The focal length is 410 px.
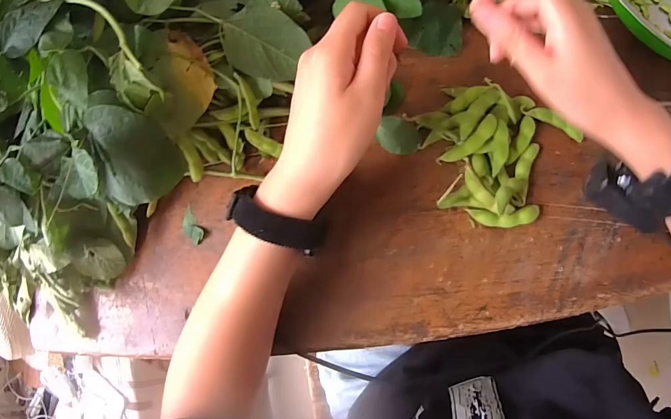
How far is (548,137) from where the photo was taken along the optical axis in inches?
12.37

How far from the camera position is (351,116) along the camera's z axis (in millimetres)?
241

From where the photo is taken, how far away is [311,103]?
246 millimetres

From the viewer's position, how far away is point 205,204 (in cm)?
37.3

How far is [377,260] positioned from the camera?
329mm

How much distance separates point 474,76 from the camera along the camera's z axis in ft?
1.13

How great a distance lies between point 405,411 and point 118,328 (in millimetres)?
325

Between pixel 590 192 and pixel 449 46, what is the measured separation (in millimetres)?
180

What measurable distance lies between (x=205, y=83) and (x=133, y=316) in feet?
0.78

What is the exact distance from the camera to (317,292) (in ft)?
1.09

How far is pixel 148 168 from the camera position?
1.021ft

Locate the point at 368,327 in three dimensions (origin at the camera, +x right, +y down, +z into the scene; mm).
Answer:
(25, 95, 321)

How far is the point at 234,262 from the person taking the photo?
0.881 feet

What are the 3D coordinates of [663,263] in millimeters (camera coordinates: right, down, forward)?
(285, 46, 271)

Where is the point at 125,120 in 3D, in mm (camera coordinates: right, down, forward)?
(-167, -69, 288)

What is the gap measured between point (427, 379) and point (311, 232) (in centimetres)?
21.6
